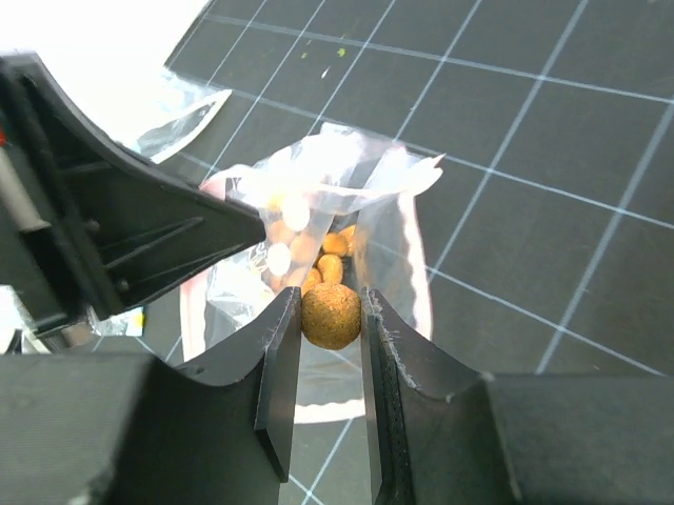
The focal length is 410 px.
camera to the point at (479,77) distance pls
I need it in cm. 41.8 cm
Is the point at (634,361) less than 70 cm away from where the picture was taken? Reply YES or NO. YES
Along the viewing direction, how far away is the point at (25,291) in cm? 13.9 cm
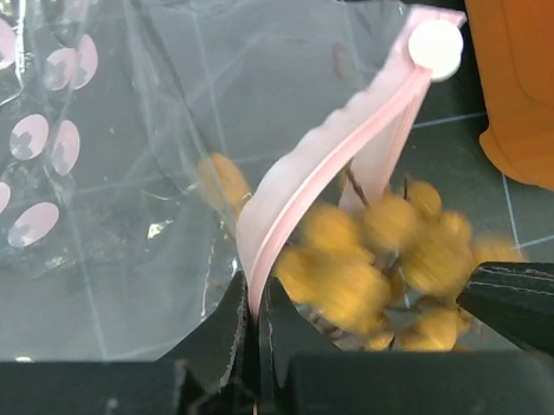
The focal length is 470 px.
camera to the point at (239,40) distance pls
I need it in cm. 32.6 cm
Is the point at (38,130) less than 60 cm away from where the picture was taken? Reply YES or NO. YES
Along the viewing direction, how far away is the point at (224,147) in cm? 32.3 cm
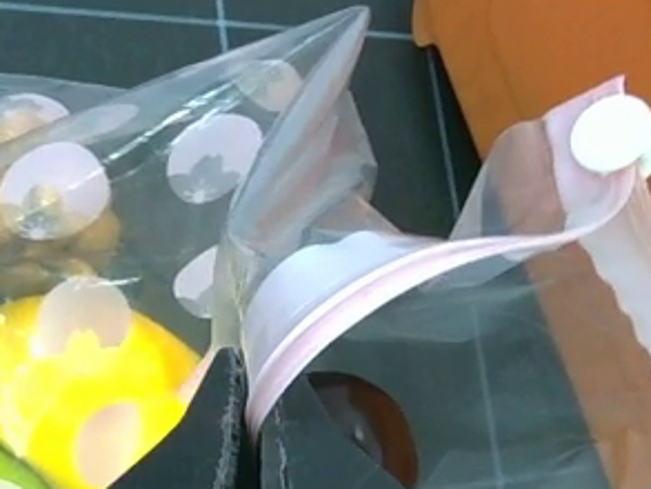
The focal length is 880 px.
camera to the point at (405,94) distance pls
I need it in cm. 42.5 cm
Is the point at (163,136) less than 20 cm away from where the picture was taken? Reply YES or NO. NO
Along the viewing direction, how far away is the point at (92,52) in cm? 36.1 cm
